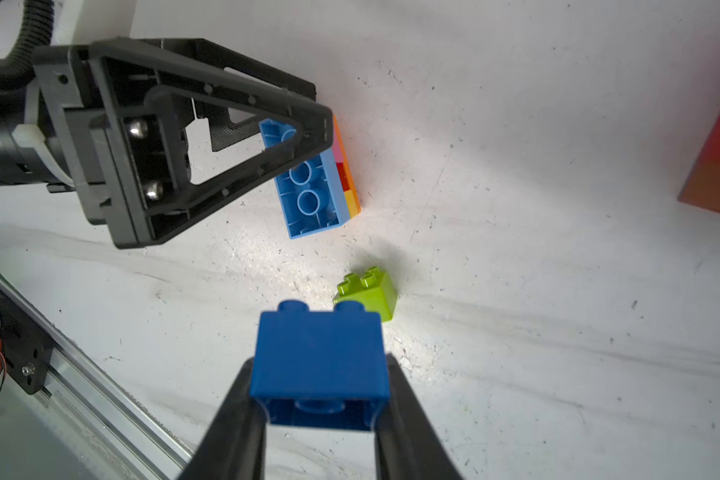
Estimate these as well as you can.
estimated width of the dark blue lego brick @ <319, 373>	3.1 centimeters
